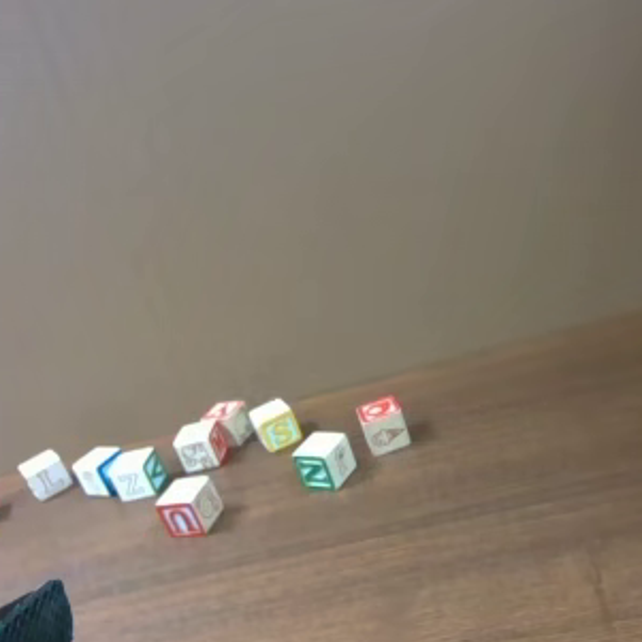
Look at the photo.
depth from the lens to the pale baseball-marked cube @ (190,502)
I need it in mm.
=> Around 468 millimetres.
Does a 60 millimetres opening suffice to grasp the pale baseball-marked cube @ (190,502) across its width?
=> Yes.
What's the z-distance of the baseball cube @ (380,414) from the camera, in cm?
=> Around 50.1 centimetres.
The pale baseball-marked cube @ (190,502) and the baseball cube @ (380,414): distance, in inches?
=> Around 5.7 inches.
